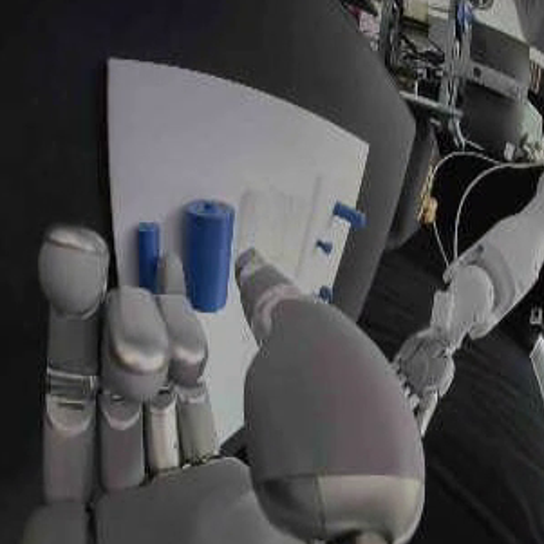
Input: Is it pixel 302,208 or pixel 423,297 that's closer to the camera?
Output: Pixel 302,208, I think.
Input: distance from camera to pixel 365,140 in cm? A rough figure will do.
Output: That's 37 cm.
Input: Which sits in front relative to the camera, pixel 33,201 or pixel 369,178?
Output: The closer one is pixel 33,201.
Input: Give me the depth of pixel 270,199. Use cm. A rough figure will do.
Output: Maybe 21 cm.
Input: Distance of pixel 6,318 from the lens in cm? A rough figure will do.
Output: Estimated at 8 cm.
